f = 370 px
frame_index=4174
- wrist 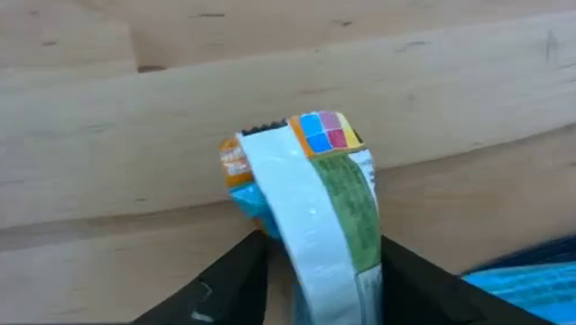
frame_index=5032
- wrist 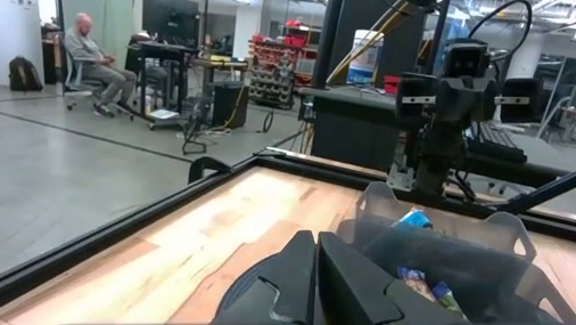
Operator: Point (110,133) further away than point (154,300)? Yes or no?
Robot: yes
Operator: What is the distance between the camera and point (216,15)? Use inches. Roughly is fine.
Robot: 161
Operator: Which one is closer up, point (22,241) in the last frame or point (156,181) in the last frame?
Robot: point (22,241) in the last frame
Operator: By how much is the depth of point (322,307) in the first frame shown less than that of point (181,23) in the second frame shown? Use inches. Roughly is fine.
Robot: 148
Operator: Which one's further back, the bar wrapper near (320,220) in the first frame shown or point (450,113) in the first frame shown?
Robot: point (450,113) in the first frame shown
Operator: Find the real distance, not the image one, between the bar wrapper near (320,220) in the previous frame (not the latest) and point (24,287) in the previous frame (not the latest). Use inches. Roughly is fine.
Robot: 4
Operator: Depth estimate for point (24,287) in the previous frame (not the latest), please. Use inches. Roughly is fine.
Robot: 4
